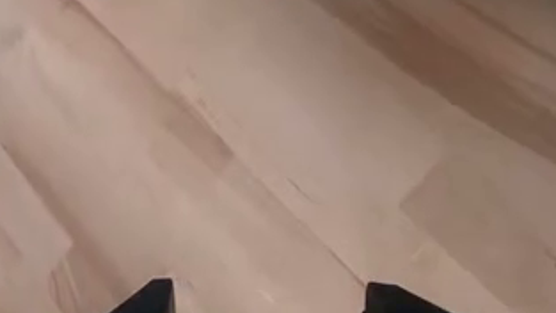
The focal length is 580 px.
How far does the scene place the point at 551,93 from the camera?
1.101 feet

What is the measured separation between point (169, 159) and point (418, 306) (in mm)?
342

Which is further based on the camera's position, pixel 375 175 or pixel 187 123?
pixel 187 123

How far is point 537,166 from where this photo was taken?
331 mm

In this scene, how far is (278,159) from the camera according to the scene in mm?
388

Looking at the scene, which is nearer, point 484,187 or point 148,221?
point 484,187

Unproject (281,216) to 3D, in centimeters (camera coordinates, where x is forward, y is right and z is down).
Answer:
(37.9, 0.1, 4.0)

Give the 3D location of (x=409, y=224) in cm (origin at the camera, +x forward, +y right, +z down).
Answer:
(34.9, 7.7, 4.1)

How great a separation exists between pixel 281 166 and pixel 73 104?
0.634 feet

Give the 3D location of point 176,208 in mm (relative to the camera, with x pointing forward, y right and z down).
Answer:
(409, -74, 38)

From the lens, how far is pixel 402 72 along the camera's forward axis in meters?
0.369

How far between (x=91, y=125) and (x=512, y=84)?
302mm

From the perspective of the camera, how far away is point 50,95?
0.476 m

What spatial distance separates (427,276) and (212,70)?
205 mm

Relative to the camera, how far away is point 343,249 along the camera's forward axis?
360 mm

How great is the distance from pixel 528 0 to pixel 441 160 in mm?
102

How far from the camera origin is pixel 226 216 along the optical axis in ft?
1.293

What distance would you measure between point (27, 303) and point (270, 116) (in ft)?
0.826

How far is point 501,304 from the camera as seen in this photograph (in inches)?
12.71

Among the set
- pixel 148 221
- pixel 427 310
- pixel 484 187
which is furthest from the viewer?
pixel 148 221

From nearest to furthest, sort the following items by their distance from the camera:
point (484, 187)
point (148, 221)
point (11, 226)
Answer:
point (484, 187)
point (148, 221)
point (11, 226)

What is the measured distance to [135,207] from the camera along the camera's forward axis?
0.423 metres
